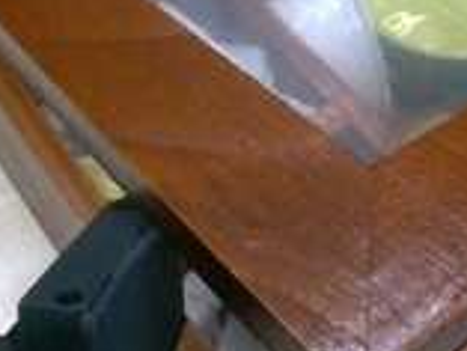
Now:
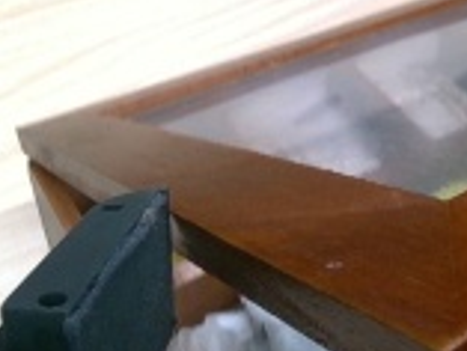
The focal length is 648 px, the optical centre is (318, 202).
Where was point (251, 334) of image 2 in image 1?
hidden
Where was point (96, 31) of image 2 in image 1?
out of view
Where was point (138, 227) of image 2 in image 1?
on the gripper
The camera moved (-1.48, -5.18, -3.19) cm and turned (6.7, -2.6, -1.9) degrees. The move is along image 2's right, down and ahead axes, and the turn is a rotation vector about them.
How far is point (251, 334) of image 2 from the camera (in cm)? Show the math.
In image 1: hidden, so can't triangulate
Depth ~ 19.2 cm
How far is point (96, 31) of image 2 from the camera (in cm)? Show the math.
In image 1: out of view, so can't triangulate
Depth ~ 34.0 cm
